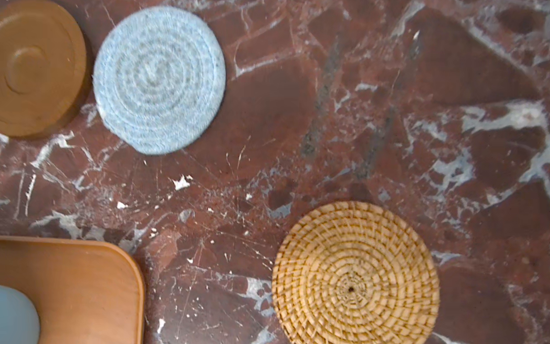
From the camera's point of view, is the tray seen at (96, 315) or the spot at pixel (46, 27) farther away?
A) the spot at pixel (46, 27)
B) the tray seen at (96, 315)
A) the spot at pixel (46, 27)
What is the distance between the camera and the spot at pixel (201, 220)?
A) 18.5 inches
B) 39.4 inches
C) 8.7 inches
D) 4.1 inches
C) 8.7 inches
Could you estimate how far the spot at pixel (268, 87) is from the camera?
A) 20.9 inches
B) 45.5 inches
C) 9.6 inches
C) 9.6 inches
